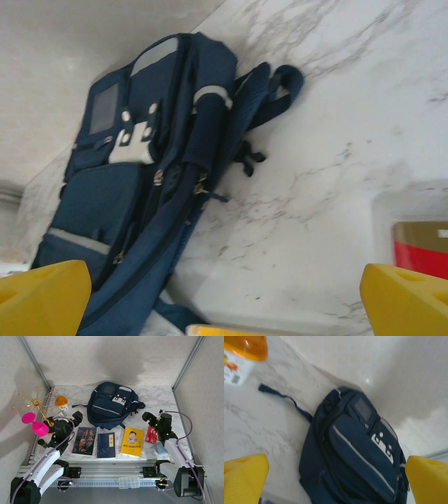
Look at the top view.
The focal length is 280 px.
The range from the camera to the bag at pixel (140, 175) is 30.7 cm.
Relative to point (342, 230), point (181, 184) is further back by 4.9 cm.
Point (314, 273) lies at roughly 21.8 cm from the camera.
Looking through the camera, point (19, 154) is about 68.7 cm away.
The picture puts point (304, 81) at a depth of 29.1 cm.
The range from the camera to point (181, 290) is 29.8 cm.
In camera coordinates, point (128, 206) has a depth of 29.4 cm.
